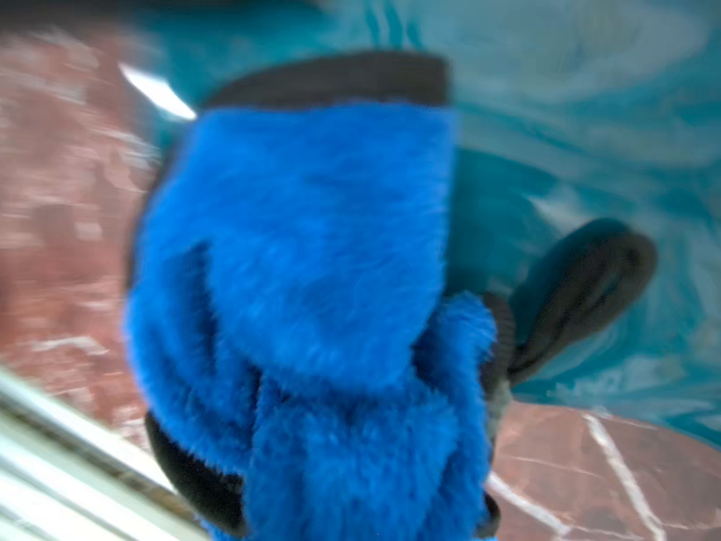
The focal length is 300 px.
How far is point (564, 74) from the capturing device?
0.316 ft

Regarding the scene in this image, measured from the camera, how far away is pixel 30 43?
0.358 feet

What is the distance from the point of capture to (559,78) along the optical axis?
0.10 metres

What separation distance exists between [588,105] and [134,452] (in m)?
0.24

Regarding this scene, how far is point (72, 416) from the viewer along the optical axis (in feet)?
0.49

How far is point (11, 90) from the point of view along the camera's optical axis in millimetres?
113

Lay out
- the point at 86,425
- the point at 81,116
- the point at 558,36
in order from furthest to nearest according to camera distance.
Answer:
the point at 86,425 → the point at 81,116 → the point at 558,36

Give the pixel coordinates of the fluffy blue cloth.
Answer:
[337,211]

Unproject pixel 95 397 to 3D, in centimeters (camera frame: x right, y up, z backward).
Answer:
(-13.4, -6.0, -14.5)

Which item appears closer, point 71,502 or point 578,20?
point 578,20

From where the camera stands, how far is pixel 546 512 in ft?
0.51

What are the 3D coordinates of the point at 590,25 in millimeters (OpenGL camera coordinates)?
(69, 69, -95)

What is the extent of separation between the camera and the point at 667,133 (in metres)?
0.10

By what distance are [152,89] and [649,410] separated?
238 millimetres

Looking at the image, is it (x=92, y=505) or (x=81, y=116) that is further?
(x=92, y=505)

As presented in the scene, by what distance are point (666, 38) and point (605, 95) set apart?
0.073 ft

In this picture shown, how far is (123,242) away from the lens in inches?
4.98

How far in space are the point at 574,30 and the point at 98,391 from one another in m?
0.24
